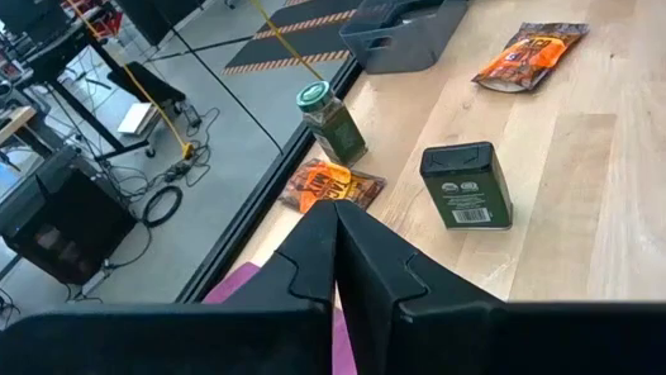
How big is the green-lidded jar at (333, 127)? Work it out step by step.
Real span: about 11.2 cm
Edges: (309, 86), (354, 161)
Apparent span = sqrt((354 - 309)^2 + (161 - 86)^2) = 87 px
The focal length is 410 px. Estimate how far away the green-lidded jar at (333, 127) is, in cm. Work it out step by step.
Distance from the camera = focal length * real span / apparent span = 410 * 11.2 / 87 = 52.8 cm
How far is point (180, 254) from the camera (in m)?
2.079
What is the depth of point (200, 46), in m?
4.670
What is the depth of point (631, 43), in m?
0.440
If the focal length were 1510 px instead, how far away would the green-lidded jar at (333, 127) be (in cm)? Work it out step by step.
Distance from the camera = focal length * real span / apparent span = 1510 * 11.2 / 87 = 194.4 cm
